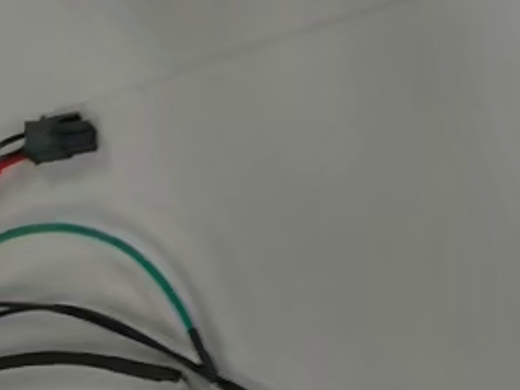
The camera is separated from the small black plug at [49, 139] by 267 mm.
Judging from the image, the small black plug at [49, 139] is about 26 mm long.
